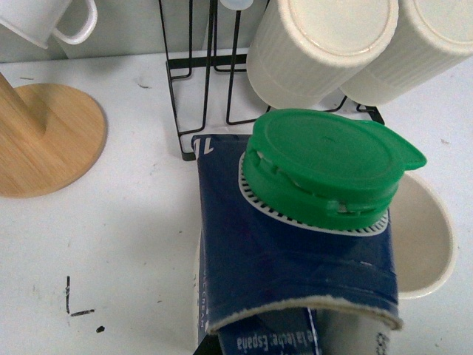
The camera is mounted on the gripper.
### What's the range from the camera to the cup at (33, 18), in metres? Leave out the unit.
0.186

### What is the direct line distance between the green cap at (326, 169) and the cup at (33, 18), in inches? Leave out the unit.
8.2

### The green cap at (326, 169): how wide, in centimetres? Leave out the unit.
4.8

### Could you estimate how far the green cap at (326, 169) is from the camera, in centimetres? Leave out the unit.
8.8

